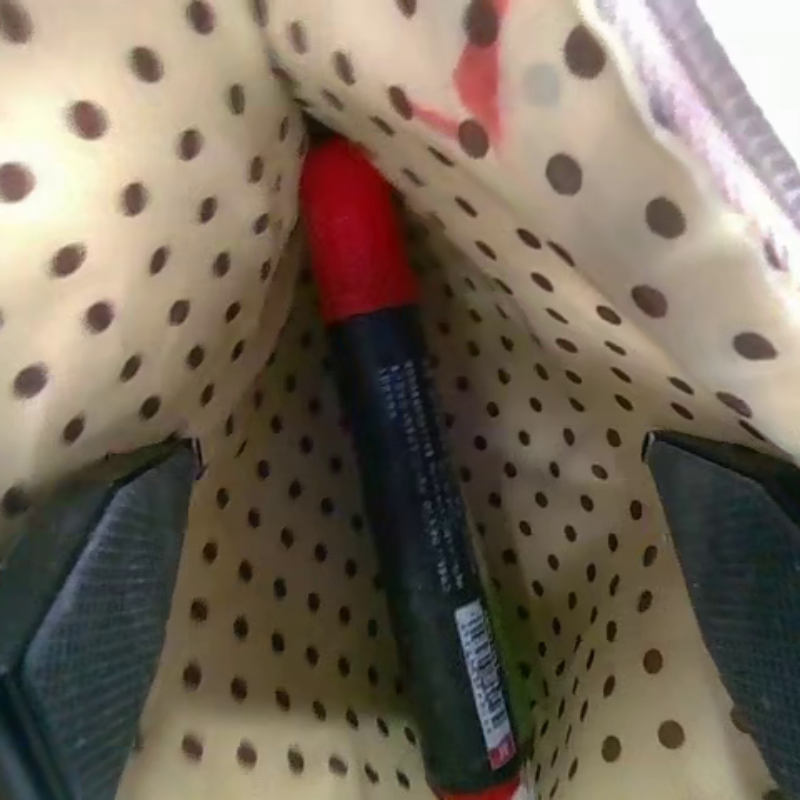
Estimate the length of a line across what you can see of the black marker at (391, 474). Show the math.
Real size ≈ 1.6 cm
Opposite edges: (361, 481), (446, 462)
Size in pixels = √((446 − 361)² + (481 − 462)²) = 87 px
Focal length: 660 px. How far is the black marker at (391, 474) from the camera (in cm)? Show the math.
Distance = focal length × real size ÷ size in pixels = 660 × 1.6 ÷ 87 = 12.1 cm
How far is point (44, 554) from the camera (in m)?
0.065
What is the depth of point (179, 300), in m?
0.092
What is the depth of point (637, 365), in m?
0.098
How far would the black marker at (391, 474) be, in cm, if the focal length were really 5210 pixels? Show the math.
Distance = focal length × real size ÷ size in pixels = 5210 × 1.6 ÷ 87 = 95.8 cm
